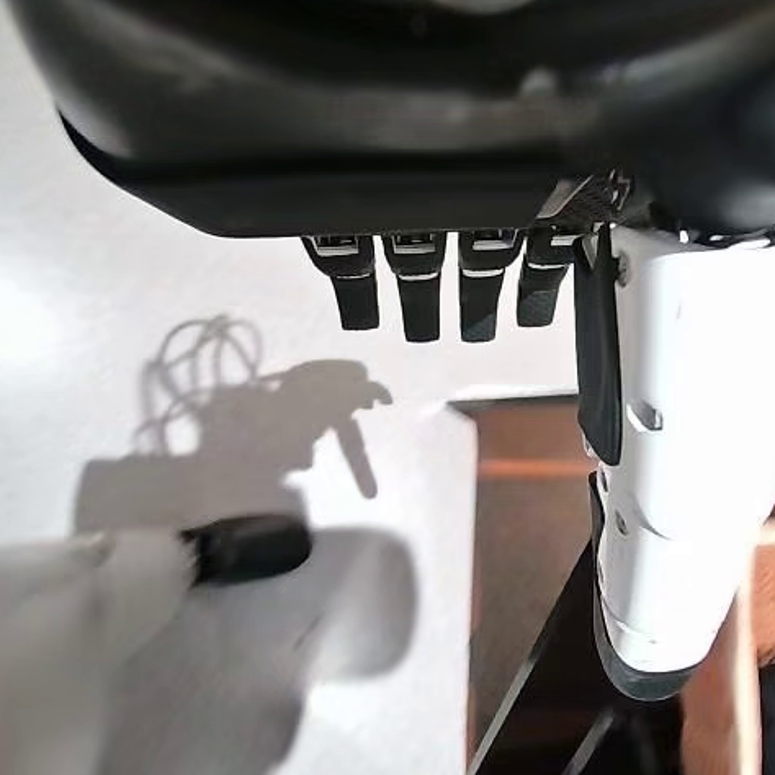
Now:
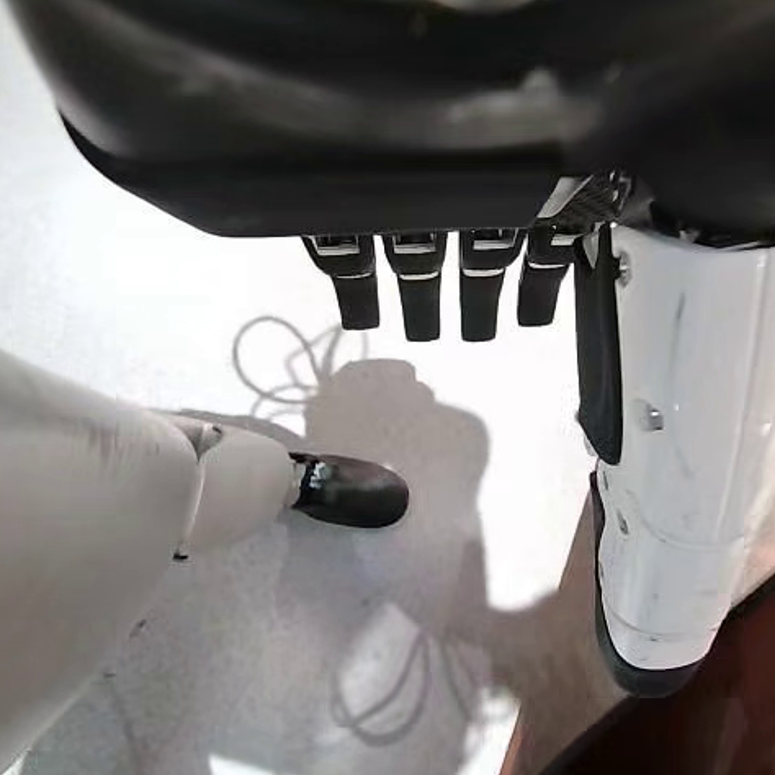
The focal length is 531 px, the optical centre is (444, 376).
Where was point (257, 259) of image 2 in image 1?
[73, 343]
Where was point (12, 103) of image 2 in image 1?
out of view
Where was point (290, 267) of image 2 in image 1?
[113, 341]
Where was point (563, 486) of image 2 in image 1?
[453, 469]
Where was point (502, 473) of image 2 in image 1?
[394, 477]
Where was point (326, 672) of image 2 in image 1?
[278, 721]
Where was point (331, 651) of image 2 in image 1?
[276, 700]
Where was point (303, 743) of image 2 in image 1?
out of view
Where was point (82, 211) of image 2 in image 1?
out of view
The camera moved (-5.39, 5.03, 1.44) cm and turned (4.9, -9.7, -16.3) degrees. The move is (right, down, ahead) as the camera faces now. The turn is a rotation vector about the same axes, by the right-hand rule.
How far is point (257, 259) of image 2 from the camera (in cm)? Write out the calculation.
Same point in image 1: (73, 343)
Lens distortion: small
Without the rotation = (73, 343) rotated by (-4.9, 9.7, 16.3) degrees = (210, 308)
Disparity in y = 308 - 259 = 49 px
Pixels from centre = 308 - 376 = -68 px
Depth = (focal length * move down - pixels from centre * move ahead) / disparity = (531 * 5.03 - (-68) * 1.44) / 49 = (2670.93 - (-97.92)) / 49 = 2768.85 / 49 = 56.5 cm
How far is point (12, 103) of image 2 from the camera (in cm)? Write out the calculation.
Same point in image 1: out of view, so can't triangulate
Depth by eye: about 54.1 cm
